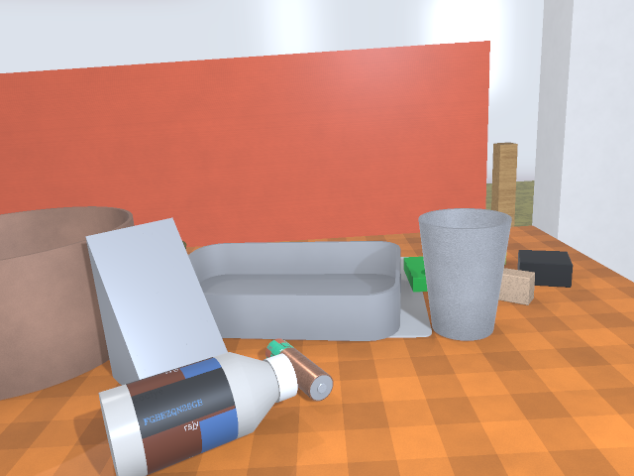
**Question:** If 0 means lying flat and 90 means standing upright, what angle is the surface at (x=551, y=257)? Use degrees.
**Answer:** 0°

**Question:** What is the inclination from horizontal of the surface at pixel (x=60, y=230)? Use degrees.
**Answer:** 88°

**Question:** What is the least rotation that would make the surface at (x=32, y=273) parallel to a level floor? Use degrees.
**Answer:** 89°

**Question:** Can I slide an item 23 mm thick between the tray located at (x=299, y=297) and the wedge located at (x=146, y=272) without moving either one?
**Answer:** No

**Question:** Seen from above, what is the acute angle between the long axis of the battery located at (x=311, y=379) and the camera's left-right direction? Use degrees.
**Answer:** 58°

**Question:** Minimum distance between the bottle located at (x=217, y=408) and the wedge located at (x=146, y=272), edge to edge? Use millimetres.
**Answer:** 31 mm

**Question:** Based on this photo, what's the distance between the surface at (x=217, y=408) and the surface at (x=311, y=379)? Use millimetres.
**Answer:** 80 mm

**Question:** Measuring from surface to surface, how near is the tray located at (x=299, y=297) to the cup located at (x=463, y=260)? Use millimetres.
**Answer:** 24 mm

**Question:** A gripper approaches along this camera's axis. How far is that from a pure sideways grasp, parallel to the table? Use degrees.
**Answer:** 15°

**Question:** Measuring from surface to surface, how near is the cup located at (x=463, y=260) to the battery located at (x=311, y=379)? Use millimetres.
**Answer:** 124 mm

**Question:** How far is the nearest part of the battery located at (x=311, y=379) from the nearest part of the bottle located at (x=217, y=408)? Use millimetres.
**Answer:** 13 mm

